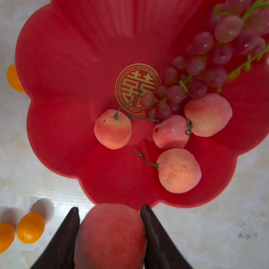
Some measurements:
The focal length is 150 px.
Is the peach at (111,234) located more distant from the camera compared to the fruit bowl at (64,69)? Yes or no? No.
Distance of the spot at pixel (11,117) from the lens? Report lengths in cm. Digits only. 17.6
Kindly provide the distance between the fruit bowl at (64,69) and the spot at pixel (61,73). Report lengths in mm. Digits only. 6
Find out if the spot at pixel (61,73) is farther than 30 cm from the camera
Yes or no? No.
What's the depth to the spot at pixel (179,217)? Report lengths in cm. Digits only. 22.5
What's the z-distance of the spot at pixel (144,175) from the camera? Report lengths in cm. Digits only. 17.8
